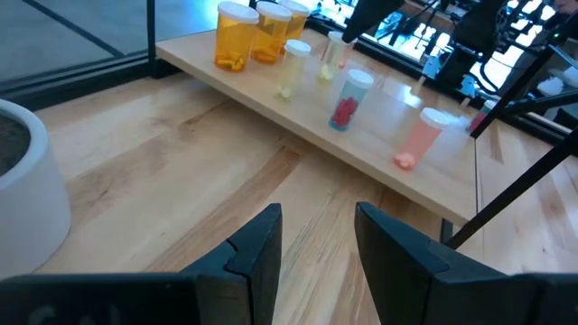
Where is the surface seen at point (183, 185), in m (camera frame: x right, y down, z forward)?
(-0.096, 0.018, 0.260)

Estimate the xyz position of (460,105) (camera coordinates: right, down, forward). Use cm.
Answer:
(37.1, -13.2, 63.8)

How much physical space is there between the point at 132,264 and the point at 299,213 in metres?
0.14

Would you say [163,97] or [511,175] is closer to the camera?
[163,97]

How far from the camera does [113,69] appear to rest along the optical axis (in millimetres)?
332

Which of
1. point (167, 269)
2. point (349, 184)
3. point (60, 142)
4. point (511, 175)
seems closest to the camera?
point (167, 269)

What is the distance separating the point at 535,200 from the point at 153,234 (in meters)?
0.51

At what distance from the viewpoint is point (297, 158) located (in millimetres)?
334

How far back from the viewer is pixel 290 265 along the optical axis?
0.760 ft

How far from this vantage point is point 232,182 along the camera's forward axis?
27.9 centimetres

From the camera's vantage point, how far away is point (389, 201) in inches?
12.76

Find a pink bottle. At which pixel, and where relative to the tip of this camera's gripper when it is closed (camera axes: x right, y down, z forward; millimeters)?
[420, 140], offset (113, -43, 168)

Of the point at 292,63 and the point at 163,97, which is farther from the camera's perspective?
the point at 163,97

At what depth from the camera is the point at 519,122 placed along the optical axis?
0.63 metres

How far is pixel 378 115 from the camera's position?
37.2 centimetres

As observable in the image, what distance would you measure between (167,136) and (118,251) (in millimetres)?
133

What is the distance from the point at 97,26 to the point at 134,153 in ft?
8.50

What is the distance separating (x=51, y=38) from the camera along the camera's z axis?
6.289 feet
